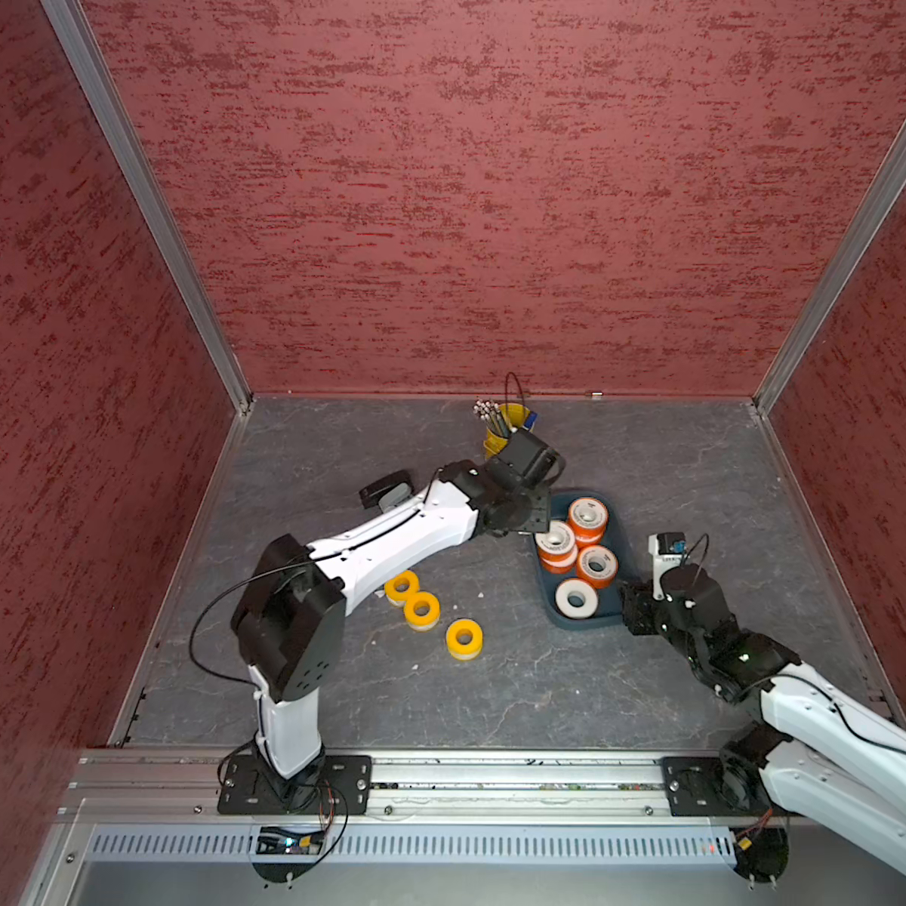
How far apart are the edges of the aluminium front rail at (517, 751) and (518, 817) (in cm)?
8.0
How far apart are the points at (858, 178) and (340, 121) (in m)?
0.835
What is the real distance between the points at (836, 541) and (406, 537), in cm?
90.2
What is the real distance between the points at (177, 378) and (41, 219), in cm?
35.9
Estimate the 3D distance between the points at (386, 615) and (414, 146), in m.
0.750
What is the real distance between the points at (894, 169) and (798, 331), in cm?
31.9
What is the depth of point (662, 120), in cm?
81.7
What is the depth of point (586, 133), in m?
0.830
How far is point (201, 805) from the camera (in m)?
0.737
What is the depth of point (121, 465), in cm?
85.9
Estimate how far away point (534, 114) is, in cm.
81.0
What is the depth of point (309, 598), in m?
0.461
